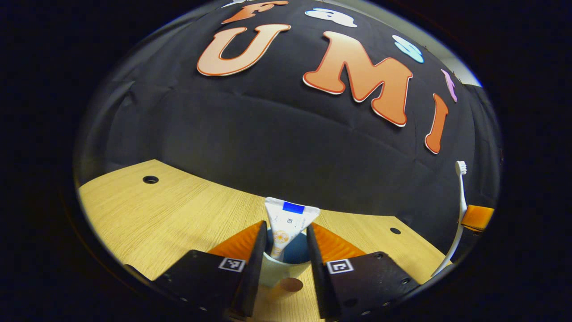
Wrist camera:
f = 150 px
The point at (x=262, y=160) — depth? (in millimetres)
The camera is 418 mm from the point at (x=262, y=160).
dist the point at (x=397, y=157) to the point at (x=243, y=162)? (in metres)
approx 0.544 m
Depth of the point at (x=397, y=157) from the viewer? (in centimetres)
It's about 41.2 cm away.
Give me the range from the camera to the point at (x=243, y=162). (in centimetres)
42.1 cm or so.
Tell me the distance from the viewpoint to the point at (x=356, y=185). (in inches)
It's about 17.8 in away.
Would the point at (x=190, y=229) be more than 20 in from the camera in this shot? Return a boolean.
False
